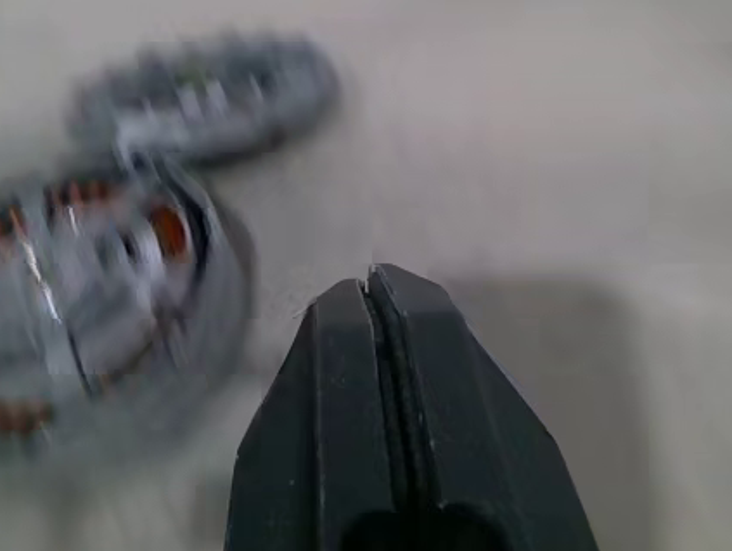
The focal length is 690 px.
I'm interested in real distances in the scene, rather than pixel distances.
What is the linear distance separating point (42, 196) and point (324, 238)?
7.8 cm

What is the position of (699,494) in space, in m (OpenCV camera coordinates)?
(0.059, 0.039, 0.128)

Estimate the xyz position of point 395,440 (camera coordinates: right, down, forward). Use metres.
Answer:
(0.003, 0.016, 0.068)

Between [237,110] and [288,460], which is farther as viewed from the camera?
[237,110]

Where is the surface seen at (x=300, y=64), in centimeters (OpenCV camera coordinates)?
(-2.2, -7.1, 22.5)

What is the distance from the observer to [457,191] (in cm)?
18.7

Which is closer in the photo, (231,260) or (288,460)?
(288,460)

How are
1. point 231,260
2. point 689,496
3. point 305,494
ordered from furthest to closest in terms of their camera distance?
point 231,260
point 689,496
point 305,494

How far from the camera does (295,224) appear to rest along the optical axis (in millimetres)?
187

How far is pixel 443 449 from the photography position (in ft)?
0.212

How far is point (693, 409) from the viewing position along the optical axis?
0.451ft

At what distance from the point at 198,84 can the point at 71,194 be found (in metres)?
0.064

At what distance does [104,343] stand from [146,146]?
78 mm

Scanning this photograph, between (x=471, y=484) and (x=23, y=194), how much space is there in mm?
163

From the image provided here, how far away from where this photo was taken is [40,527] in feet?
0.476

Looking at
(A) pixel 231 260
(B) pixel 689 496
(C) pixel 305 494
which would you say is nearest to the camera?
(C) pixel 305 494

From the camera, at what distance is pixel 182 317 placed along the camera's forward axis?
0.511 ft

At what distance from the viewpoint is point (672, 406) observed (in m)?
0.139

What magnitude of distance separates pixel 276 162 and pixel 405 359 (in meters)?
0.141

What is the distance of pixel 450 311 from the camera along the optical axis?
0.261 ft

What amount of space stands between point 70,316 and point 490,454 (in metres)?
0.120

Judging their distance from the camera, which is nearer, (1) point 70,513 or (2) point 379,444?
(2) point 379,444

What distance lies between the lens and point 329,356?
0.073 meters
